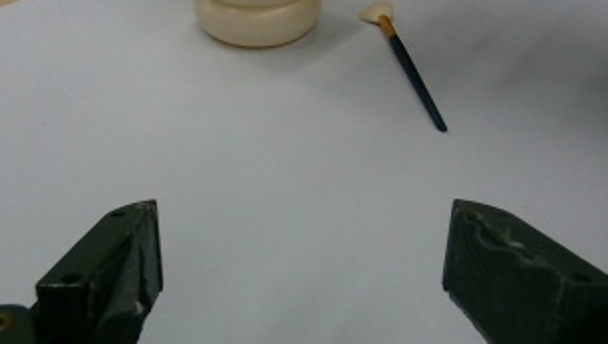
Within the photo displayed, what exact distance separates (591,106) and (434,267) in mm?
196

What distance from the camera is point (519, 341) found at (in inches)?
3.12

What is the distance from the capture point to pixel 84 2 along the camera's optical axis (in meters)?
0.38

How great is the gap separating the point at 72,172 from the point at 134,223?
18.0 cm

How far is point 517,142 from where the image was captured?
0.928 ft

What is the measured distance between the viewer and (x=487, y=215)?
0.09 m

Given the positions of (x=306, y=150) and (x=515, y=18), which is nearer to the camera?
(x=306, y=150)

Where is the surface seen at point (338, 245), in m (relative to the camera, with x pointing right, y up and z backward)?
(0.017, -0.037, -0.215)

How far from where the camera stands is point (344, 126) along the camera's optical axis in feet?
0.92

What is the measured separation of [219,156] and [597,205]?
0.21 meters

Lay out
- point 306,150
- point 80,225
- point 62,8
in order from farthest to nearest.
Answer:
point 62,8 → point 306,150 → point 80,225

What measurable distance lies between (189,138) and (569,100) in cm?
26.4

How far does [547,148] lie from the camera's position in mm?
281

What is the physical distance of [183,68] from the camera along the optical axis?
0.32m

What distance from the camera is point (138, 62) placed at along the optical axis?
318 mm

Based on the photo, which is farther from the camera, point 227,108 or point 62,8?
point 62,8

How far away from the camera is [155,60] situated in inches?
12.65

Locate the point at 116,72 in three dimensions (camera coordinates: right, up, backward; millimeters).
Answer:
(-137, 72, -307)

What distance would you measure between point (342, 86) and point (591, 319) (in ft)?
0.84

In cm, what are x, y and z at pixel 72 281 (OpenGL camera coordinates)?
(-3.7, -1.8, -6.6)

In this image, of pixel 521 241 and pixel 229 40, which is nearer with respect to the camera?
pixel 521 241

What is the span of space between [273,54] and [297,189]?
5.59 inches

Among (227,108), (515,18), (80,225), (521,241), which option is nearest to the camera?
(521,241)
